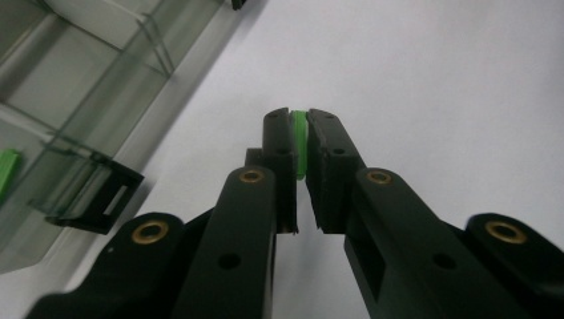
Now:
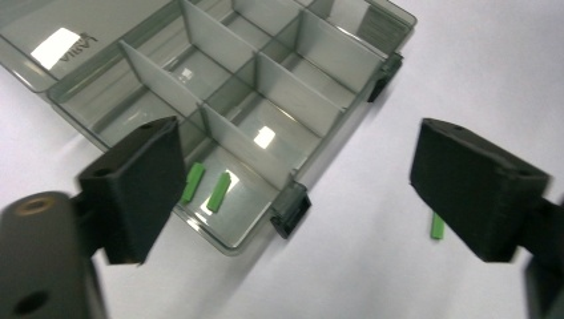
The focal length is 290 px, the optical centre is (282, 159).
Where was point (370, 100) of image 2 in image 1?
[235, 5]
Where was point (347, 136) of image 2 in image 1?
[208, 65]
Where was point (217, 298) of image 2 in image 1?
out of view
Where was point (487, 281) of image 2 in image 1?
hidden
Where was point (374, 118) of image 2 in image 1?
[248, 34]
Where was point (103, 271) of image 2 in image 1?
out of view
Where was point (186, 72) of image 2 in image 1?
out of view
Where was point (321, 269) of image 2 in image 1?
hidden
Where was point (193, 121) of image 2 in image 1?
out of view
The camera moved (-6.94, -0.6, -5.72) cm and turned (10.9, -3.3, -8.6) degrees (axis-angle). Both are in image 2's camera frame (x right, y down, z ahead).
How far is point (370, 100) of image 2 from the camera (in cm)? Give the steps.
Same point in image 1: (235, 5)
Lens distortion: small
Corrected for the turn = (235, 5) rotated by (-10.9, 3.3, 8.6) degrees = (273, 67)
Parallax in x = 273 - 370 = -97 px
Pixels from centre = 273 - 282 = -9 px
Depth = (focal length * move right - pixels from centre * move ahead) / parallax = (290 * (-6.94) - (-9) * (-5.72)) / (-97) = (-2012.6 - 51.48) / (-97) = -2064.08 / (-97) = 21.3 cm
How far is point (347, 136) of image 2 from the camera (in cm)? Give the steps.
Same point in image 1: (208, 65)
Lens distortion: small
Corrected for the turn = (208, 65) rotated by (-10.9, 3.3, 8.6) degrees = (238, 116)
Parallax in x = 238 - 347 = -109 px
Pixels from centre = 238 - 282 = -44 px
Depth = (focal length * move right - pixels from centre * move ahead) / parallax = (290 * (-6.94) - (-44) * (-5.72)) / (-109) = (-2012.6 - 251.68) / (-109) = -2264.28 / (-109) = 20.8 cm
